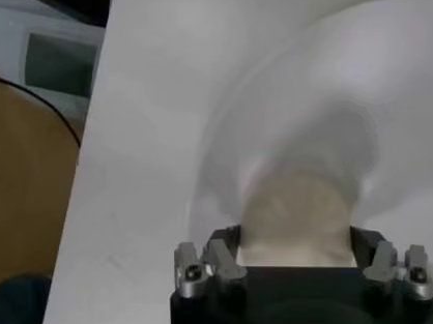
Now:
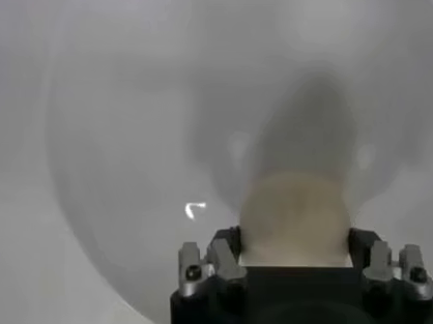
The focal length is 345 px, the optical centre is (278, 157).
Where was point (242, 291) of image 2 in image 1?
on the gripper
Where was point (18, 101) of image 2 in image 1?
[157, 189]
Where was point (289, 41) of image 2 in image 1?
[419, 149]
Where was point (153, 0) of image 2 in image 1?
[294, 106]
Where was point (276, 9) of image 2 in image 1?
[408, 118]
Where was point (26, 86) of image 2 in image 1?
[166, 175]
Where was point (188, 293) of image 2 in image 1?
on the gripper
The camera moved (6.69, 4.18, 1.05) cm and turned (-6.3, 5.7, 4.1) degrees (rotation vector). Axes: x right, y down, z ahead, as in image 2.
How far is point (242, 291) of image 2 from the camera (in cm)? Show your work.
Match in image 1: it moves with the camera, so can't triangulate
Depth ≈ 14.9 cm
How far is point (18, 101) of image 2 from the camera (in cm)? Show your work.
Match in image 1: (157, 189)
Lens distortion: small
Corrected for the turn = (157, 189) rotated by (6.3, -5.7, -4.1) degrees = (119, 162)
Disparity in x = 119 − 18 = 101 px
Pixels from centre = 119 − 278 = -159 px
Depth = (focal length × move right − pixels from centre × move ahead) / disparity = (345 × 6.69 − (-159) × 1.05) / 101 = (2308.05 − (-166.95)) / 101 = 2475 / 101 = 24.5 cm
